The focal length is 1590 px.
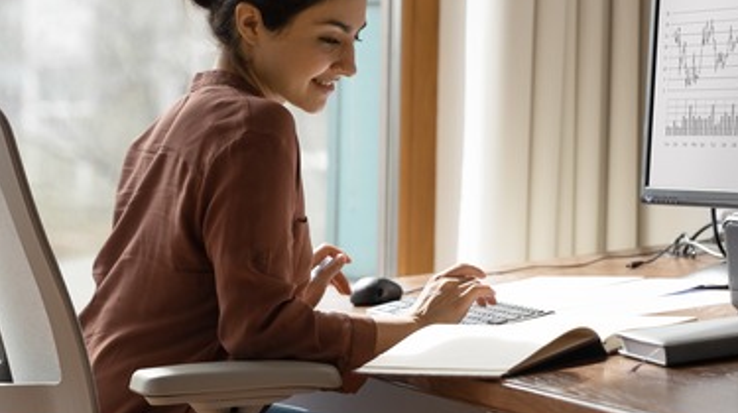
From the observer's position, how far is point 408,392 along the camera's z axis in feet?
7.06

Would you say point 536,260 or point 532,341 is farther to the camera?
point 536,260

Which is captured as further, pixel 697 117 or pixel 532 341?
pixel 697 117

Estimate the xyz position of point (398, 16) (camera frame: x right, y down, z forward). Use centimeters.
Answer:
(5, -35, 294)

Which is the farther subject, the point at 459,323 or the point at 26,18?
the point at 26,18

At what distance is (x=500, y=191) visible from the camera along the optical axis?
9.13ft

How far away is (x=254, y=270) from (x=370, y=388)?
63 cm

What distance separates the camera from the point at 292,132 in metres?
1.69

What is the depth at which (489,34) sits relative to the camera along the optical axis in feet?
9.18

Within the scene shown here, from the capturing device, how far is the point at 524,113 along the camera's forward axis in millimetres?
2796

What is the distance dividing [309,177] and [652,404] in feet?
5.46

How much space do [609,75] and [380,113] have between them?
42 cm

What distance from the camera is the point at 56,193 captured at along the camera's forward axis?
2.61m

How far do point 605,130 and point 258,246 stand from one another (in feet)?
4.72

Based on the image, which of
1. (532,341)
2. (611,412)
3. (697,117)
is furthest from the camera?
(697,117)

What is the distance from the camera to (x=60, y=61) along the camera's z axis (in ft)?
8.48

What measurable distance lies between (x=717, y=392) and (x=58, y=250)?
155cm

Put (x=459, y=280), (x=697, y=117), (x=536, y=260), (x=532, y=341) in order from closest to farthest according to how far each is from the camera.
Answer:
(x=532, y=341) < (x=459, y=280) < (x=697, y=117) < (x=536, y=260)

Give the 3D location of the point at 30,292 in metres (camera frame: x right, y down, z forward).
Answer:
(-0.33, 0.08, 1.56)

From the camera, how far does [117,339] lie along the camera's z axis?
5.56 ft

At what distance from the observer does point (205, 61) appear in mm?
2719

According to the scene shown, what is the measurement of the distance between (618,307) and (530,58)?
101 cm

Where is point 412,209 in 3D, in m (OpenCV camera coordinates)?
(0.08, 0.01, 2.95)
